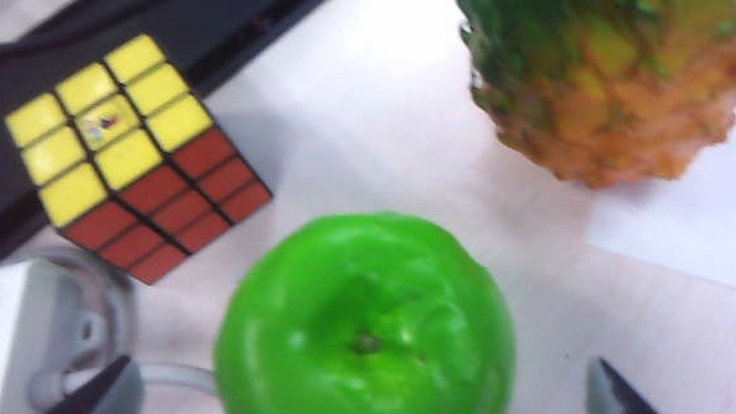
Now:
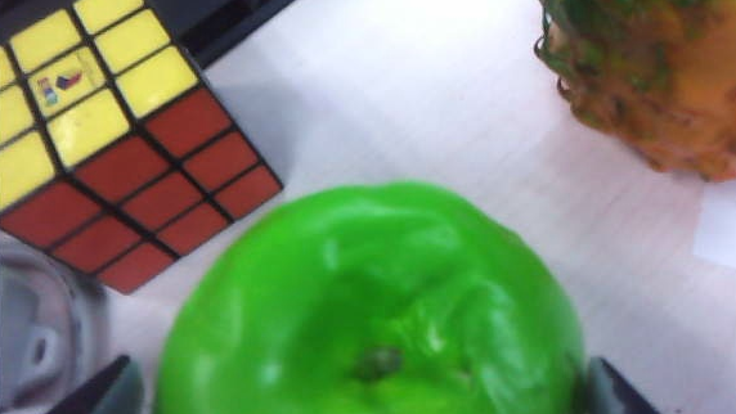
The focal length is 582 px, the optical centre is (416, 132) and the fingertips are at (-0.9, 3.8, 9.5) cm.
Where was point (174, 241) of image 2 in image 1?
[188, 241]
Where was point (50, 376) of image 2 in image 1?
[97, 349]
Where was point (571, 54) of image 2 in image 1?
[489, 99]
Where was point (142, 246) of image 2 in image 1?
[164, 247]
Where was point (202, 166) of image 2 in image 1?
[212, 184]
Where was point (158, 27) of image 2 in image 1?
[178, 79]
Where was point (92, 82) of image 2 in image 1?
[127, 123]
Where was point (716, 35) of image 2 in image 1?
[574, 96]
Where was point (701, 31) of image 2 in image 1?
[566, 93]
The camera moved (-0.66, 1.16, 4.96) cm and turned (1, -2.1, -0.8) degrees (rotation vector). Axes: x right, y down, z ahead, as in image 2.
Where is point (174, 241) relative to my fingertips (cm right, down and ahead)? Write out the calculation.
In image 1: (188, 241)
Lens distortion: small
With the camera's turn undone = (188, 241) rotated by (-1, 2.1, 0.8) degrees = (210, 247)
Disparity in x = 210 - 174 = 36 px
Pixels from centre = 210 - 416 = -206 px
Depth = (focal length · move right - pixels from centre · move ahead) / disparity = (582 · (-0.66) - (-206) · 4.96) / 36 = (-384.12 - (-1021.76)) / 36 = 637.64 / 36 = 17.7 cm
Right of the camera = (x - centre x) · depth / focal length = (174 - 416) · 17.7 / 582 = -7.4 cm
Down from the camera = (y - centre y) · depth / focal length = (241 - 132) · 17.7 / 582 = 3.3 cm
Offset = (right, down, depth) - fingertips = (-7.4, 3.3, 17.7) - (-0.9, 3.8, 9.5) = (-6.5, -0.5, 8.2) cm
Between the fingers? no
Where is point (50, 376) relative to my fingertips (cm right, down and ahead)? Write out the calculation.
In image 1: (97, 349)
Lens distortion: small
With the camera's turn undone = (97, 349) rotated by (-1, 2.1, 0.8) degrees = (119, 352)
Disparity in x = 119 - 50 = 69 px
Pixels from centre = 119 - 416 = -297 px
Depth = (focal length · move right - pixels from centre · move ahead) / disparity = (582 · (-0.66) - (-297) · 4.96) / 69 = (-384.12 - (-1473.12)) / 69 = 1089 / 69 = 15.8 cm
Right of the camera = (x - centre x) · depth / focal length = (50 - 416) · 15.8 / 582 = -9.9 cm
Down from the camera = (y - centre y) · depth / focal length = (376 - 132) · 15.8 / 582 = 6.6 cm
Offset = (right, down, depth) - fingertips = (-9.9, 6.6, 15.8) - (-0.9, 3.8, 9.5) = (-9.0, 2.8, 6.3) cm
Between the fingers? no
